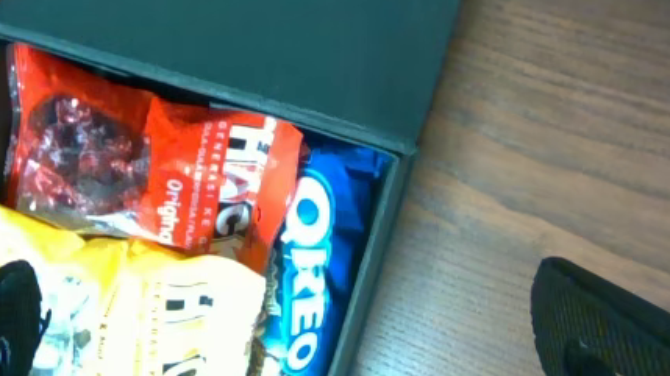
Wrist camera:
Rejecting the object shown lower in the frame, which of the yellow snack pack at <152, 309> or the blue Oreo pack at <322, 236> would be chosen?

the blue Oreo pack

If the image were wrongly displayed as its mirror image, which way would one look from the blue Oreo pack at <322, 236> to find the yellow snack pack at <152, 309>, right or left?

right

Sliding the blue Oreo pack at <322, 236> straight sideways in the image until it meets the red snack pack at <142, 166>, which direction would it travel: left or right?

left

